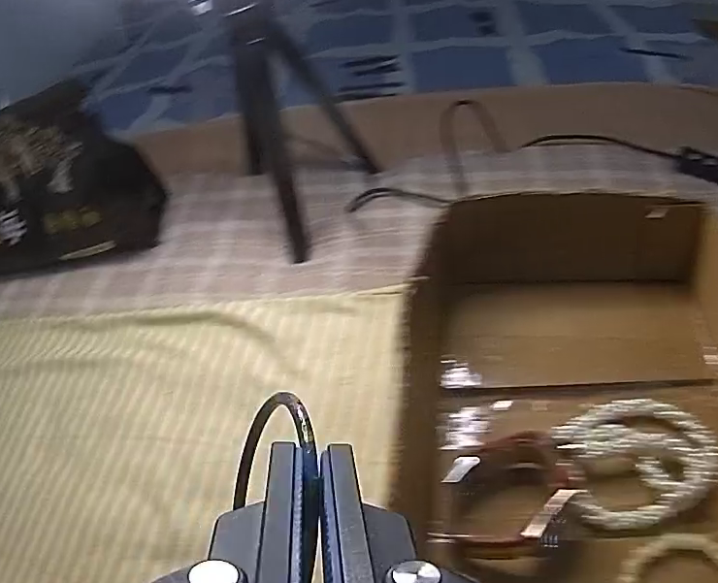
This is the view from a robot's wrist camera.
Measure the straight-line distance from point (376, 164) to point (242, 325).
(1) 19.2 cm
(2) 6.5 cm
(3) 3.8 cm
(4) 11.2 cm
(1) 19.2 cm
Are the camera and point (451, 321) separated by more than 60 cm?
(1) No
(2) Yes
(1) No
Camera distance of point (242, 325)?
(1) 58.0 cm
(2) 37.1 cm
(2) 37.1 cm
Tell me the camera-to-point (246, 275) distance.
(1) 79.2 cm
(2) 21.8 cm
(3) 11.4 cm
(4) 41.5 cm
(4) 41.5 cm
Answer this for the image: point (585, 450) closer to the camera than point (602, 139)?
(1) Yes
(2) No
(1) Yes
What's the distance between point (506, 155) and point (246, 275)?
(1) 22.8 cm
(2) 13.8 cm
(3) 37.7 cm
(1) 22.8 cm
